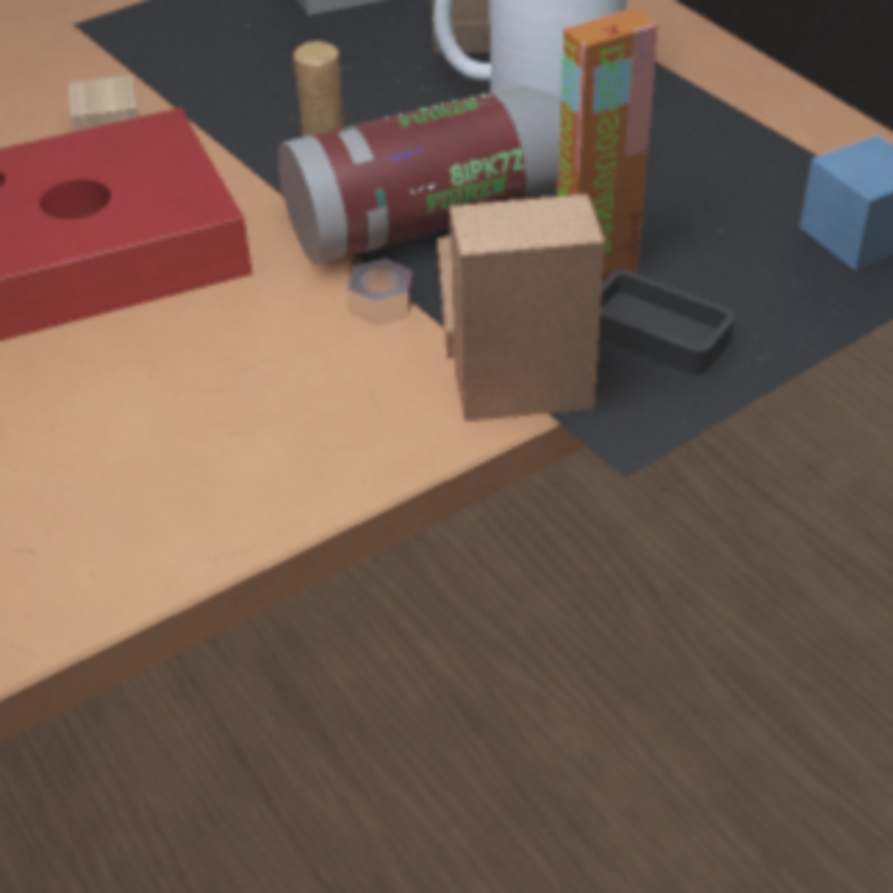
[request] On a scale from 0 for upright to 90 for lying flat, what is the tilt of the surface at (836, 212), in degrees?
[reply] 0 deg.
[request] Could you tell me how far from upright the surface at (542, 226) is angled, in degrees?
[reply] 90 deg.
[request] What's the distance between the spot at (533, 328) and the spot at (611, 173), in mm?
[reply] 113 mm.
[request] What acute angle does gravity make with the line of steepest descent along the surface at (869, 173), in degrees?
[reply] 90 deg.
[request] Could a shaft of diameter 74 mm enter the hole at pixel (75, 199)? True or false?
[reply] False.
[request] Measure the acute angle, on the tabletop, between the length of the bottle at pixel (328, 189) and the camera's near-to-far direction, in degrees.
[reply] 68 deg.
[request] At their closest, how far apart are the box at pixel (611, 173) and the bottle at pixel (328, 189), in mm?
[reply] 43 mm.
